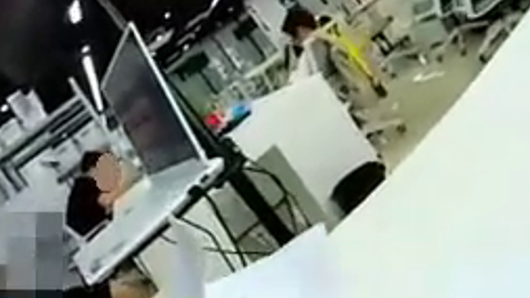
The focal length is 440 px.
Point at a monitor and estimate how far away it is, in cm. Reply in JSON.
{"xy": [137, 91], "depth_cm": 76.3}
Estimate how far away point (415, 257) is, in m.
0.359
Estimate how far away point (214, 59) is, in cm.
457.2
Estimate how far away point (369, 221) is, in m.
0.484
